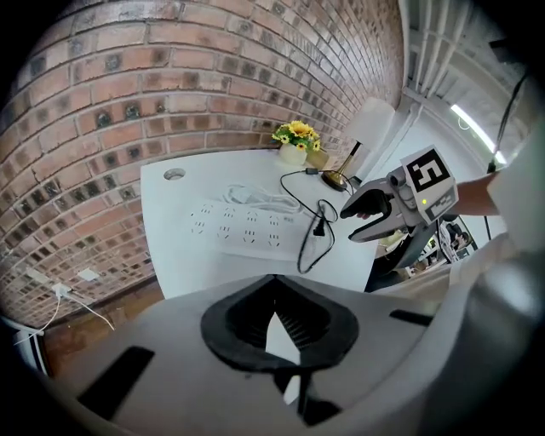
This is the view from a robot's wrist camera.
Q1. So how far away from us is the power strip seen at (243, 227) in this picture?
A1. 0.218 meters

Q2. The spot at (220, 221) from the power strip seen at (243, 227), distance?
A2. 0.042 meters

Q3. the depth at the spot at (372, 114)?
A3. 0.311 meters

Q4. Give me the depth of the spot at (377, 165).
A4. 2.619 meters

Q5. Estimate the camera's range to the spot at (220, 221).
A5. 0.218 meters

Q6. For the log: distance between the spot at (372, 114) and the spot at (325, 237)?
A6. 0.455 meters

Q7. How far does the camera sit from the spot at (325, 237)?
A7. 0.306 meters

